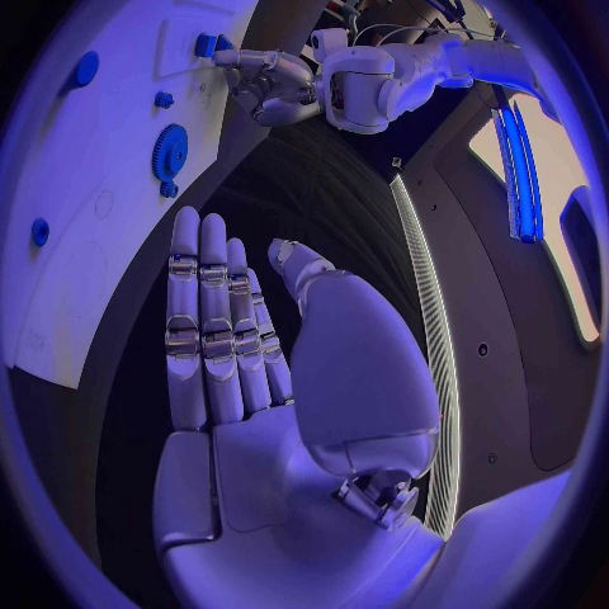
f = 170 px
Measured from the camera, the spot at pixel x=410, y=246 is 6 feet away.
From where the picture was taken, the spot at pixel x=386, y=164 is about 8 feet away.
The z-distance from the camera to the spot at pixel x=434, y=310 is 5 feet.
